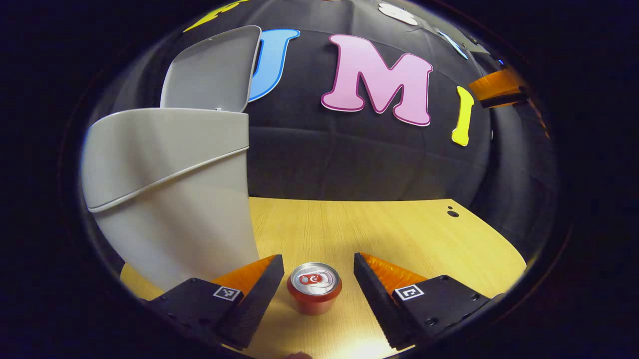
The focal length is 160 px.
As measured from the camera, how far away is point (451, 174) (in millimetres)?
519

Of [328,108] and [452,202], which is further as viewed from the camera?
[452,202]

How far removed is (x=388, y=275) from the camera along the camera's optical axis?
8.9 centimetres

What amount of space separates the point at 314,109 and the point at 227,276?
42.4 centimetres

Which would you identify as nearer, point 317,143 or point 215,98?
point 215,98

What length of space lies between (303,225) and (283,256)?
132 millimetres

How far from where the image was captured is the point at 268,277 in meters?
0.096

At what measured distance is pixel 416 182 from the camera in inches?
21.24

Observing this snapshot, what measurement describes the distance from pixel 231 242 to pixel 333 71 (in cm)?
46.7

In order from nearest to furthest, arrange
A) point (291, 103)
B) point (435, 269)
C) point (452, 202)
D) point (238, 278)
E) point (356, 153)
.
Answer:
1. point (238, 278)
2. point (435, 269)
3. point (291, 103)
4. point (356, 153)
5. point (452, 202)

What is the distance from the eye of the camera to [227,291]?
60 mm

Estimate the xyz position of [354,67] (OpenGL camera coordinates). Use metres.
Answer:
(0.094, 0.356, -0.313)

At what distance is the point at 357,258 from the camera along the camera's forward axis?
0.412 feet

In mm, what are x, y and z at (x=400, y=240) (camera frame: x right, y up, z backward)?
(217, -170, -365)

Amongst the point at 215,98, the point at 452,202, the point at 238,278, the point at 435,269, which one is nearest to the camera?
the point at 238,278

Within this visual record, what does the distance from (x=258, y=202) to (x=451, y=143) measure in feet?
2.537

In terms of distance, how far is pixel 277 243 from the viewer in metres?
0.343

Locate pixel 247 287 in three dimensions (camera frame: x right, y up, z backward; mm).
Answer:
(-47, -76, -75)

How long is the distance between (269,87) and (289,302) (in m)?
0.531

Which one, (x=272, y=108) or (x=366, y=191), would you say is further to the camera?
(x=366, y=191)

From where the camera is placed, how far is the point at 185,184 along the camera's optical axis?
8.5 centimetres

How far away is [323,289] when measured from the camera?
0.413 feet

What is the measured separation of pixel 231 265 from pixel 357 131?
44.6cm
